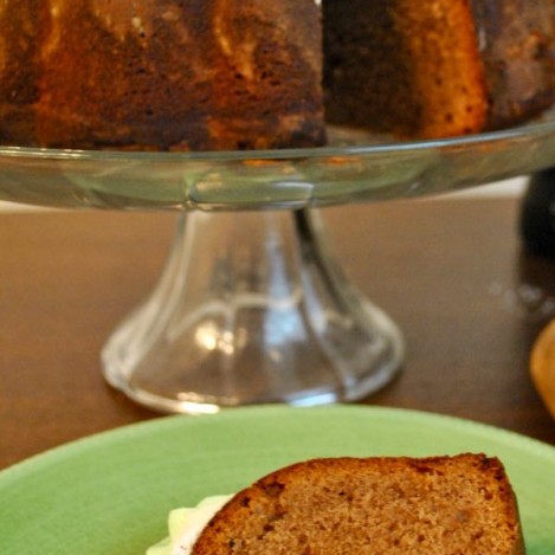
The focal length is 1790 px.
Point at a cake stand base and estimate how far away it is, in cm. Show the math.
Location: (251, 321)
Endpoints: (111, 335), (384, 314)
Apparent span = √((384 - 111)² + (335 - 314)²) = 274 px
Actual span ≈ 10.4 cm
Depth = focal length × actual span / apparent span = 1790 × 10.4 / 274 = 67.9 cm
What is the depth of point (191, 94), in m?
0.61
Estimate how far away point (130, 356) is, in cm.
67.1
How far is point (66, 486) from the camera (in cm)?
52.8
